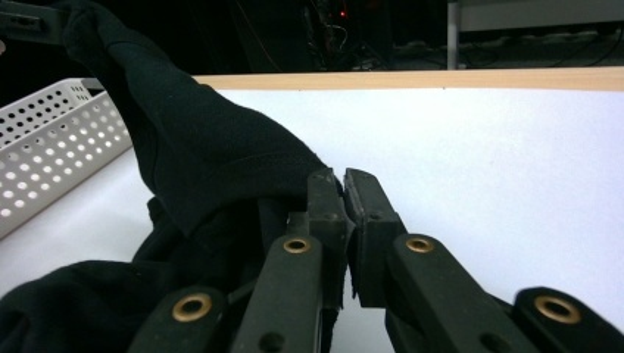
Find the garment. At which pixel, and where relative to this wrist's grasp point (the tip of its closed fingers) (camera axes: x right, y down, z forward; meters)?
[205, 147], offset (-0.052, -0.020, 0.017)

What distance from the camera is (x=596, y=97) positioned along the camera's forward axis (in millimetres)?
285

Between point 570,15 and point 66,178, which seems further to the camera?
point 570,15

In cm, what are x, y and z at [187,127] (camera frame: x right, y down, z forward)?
(-5.2, -2.1, 13.5)

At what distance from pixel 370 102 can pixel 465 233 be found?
21.4cm

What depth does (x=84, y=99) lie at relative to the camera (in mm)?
545

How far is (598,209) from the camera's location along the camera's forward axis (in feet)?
0.675

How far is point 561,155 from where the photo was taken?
0.811ft

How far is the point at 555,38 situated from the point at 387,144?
1.930m

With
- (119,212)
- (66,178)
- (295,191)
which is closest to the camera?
(295,191)

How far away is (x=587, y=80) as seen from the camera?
0.346 metres

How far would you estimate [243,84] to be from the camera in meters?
0.599

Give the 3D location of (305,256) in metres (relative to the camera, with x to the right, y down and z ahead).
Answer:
(-0.001, 0.017, 0.067)

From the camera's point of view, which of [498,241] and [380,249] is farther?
[498,241]

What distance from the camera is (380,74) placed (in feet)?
1.604

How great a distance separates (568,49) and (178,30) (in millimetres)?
1865

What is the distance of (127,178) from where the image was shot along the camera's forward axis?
0.398m

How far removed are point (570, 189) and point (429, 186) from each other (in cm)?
9.4
